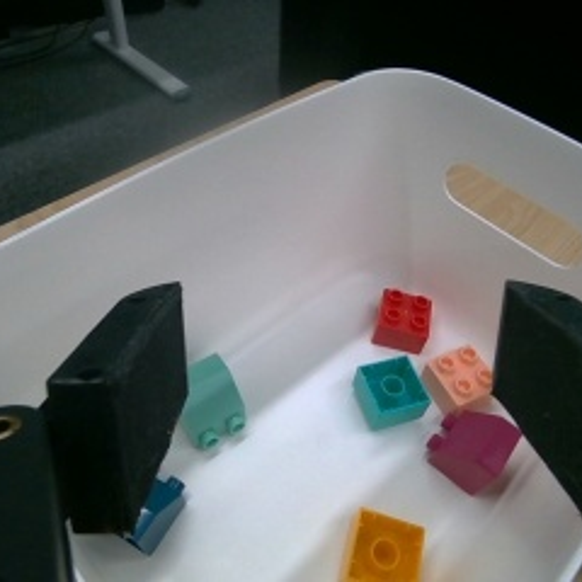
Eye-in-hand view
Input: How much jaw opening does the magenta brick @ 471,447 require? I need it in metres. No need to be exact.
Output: 0.04
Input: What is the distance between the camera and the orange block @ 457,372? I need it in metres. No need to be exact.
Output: 0.30
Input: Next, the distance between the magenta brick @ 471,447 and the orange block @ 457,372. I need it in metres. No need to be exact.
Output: 0.05
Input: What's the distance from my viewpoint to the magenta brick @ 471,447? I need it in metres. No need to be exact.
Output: 0.26
